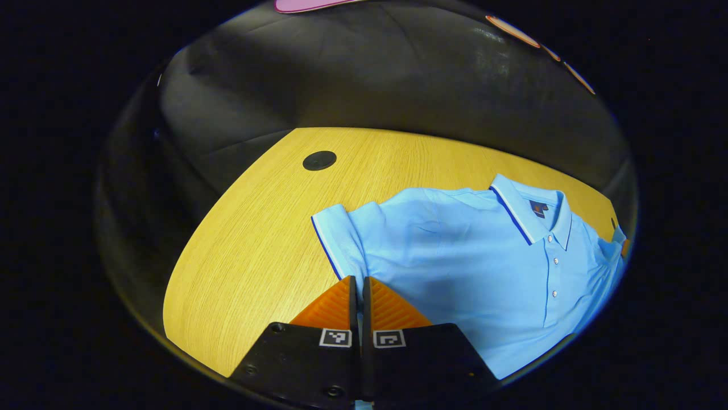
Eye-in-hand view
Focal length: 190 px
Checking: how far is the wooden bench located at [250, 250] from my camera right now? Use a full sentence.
The wooden bench located at [250, 250] sits 175 millimeters from the camera.

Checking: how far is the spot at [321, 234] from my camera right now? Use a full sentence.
The spot at [321, 234] sits 166 millimeters from the camera.

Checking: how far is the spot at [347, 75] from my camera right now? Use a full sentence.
The spot at [347, 75] sits 210 millimeters from the camera.

